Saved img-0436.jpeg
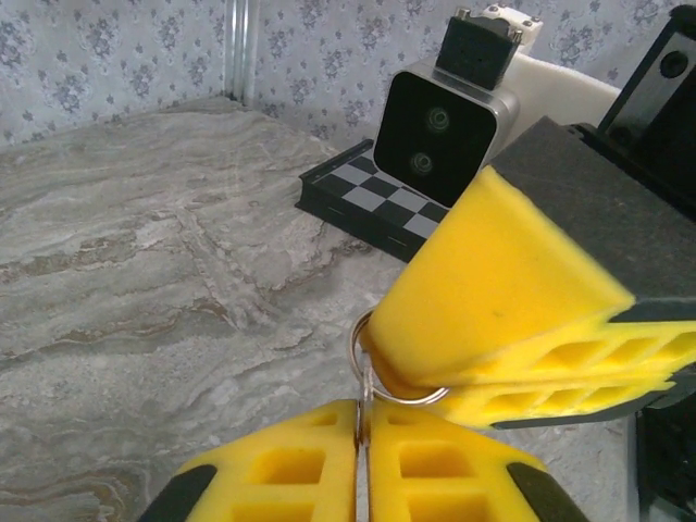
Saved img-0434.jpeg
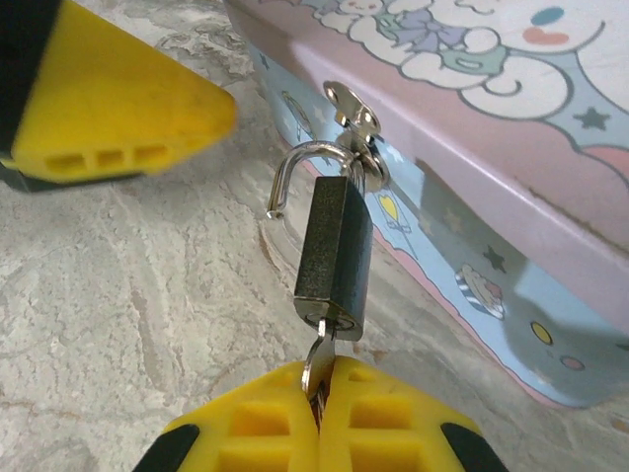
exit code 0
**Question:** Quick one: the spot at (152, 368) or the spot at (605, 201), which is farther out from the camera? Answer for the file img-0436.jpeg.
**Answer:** It would be the spot at (152, 368).

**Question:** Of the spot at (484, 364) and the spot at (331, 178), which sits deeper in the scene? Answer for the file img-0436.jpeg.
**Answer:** It's the spot at (331, 178).

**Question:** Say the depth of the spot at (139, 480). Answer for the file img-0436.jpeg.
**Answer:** The spot at (139, 480) sits about 10.0 in away.

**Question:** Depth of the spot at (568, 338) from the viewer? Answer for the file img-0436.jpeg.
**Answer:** Estimated at 2.6 in.

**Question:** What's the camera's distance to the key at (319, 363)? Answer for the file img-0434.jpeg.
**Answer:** 3.2 in from the camera.

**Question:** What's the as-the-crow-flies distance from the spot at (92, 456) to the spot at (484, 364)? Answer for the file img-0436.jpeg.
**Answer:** approx 11.1 in

